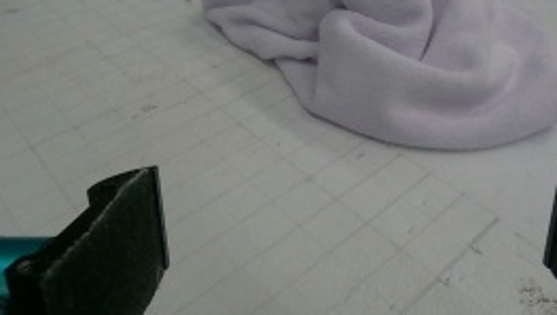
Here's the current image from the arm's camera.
depth at the spot at pixel (87, 41)	336 millimetres
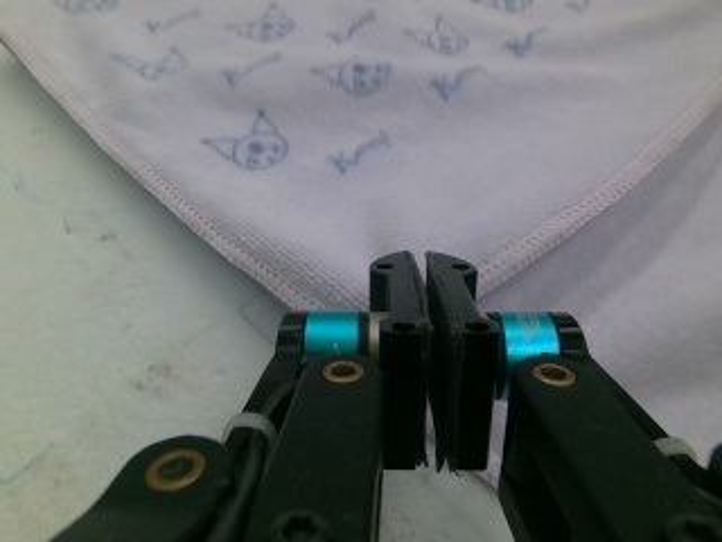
depth at the spot at pixel (339, 114)	188 millimetres
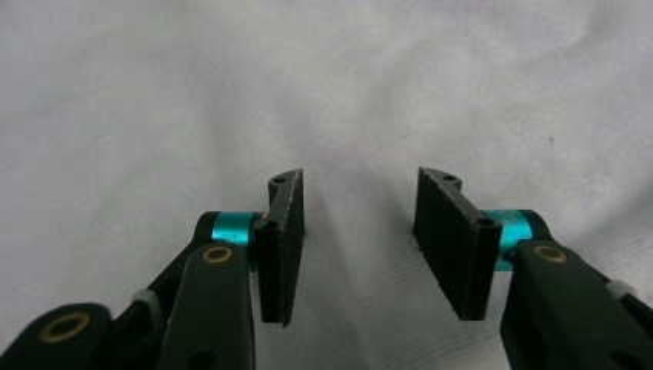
depth at the spot at pixel (227, 158)	166 millimetres
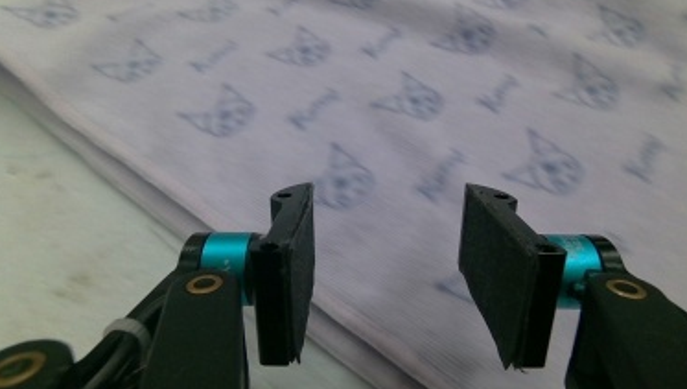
depth at the spot at pixel (194, 238)	84 millimetres
